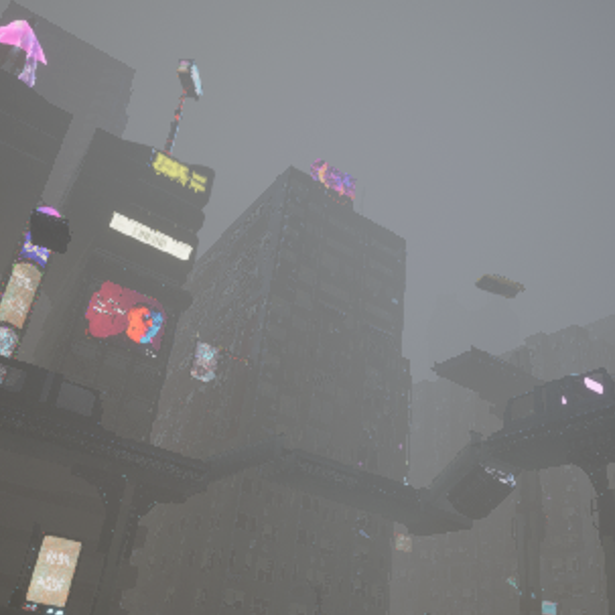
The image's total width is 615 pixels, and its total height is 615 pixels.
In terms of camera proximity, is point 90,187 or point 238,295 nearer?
point 90,187

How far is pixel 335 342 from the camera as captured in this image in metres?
65.7

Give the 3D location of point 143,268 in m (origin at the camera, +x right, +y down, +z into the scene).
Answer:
(-15.06, -3.31, 58.77)

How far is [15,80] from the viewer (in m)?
57.4

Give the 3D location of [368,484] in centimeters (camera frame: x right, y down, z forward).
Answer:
(458, 1380, 4968)

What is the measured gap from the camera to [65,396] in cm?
5008

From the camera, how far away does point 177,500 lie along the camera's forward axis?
43.6m

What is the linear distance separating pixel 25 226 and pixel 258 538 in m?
32.1

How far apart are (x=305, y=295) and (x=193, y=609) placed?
105 ft

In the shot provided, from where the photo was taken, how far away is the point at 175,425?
235 feet

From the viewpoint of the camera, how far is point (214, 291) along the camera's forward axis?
248ft

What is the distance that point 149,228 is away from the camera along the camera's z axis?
58579mm

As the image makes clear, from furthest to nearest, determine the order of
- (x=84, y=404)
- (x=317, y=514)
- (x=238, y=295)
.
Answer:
(x=238, y=295) → (x=317, y=514) → (x=84, y=404)

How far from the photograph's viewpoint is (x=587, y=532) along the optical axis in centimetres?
7815

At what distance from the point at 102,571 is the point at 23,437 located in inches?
387

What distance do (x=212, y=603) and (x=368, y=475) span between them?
15.7 metres

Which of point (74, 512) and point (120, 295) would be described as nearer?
point (74, 512)

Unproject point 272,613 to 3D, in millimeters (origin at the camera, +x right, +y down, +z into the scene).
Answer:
(-2947, 25182, 51736)

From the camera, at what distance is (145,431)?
52648mm

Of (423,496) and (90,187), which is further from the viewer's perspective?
(90,187)

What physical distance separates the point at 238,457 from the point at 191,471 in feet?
12.8

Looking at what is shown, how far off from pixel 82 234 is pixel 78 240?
4.12ft

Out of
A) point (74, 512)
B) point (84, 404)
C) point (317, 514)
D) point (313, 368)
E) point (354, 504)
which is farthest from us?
point (313, 368)
